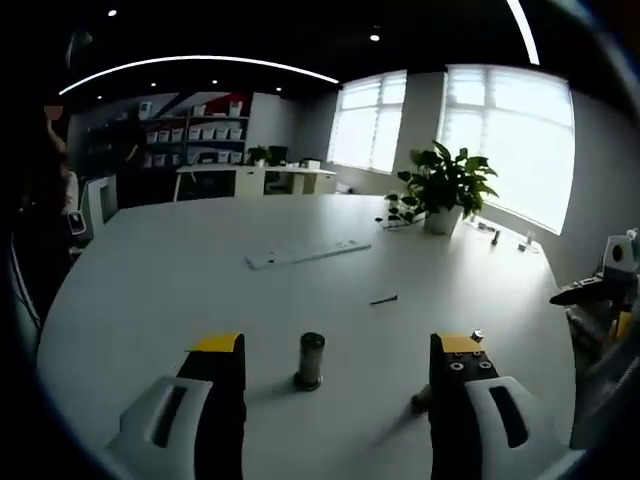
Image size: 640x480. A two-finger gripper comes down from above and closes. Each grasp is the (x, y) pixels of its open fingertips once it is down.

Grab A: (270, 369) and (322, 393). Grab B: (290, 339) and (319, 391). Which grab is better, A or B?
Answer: B

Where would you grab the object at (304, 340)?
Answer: [[292, 338], [330, 388]]

